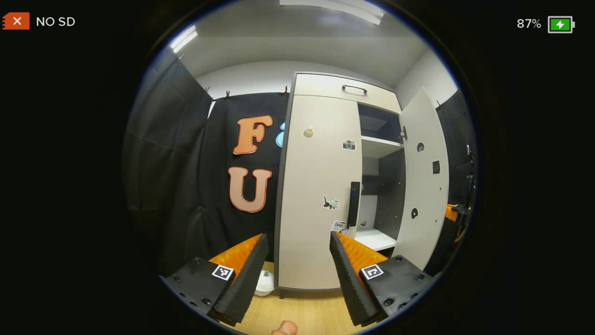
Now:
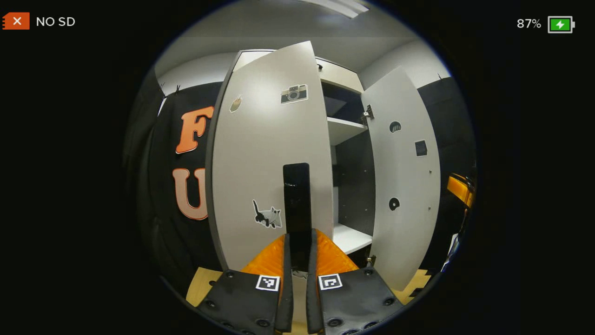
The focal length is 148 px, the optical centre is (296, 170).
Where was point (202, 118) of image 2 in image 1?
[260, 125]
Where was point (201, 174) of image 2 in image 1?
[262, 174]
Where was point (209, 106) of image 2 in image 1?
[266, 115]
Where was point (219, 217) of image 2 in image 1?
[285, 210]
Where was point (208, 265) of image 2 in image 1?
hidden
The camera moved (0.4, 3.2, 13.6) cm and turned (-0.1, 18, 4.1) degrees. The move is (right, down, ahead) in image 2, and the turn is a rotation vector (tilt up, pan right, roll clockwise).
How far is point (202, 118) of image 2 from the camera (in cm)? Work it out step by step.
Match in image 1: (260, 125)
Lens distortion: too large to triangulate
Estimated depth ≈ 75.5 cm
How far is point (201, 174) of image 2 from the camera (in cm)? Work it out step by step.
Match in image 1: (262, 174)
Lens distortion: too large to triangulate
Estimated depth ≈ 72.7 cm
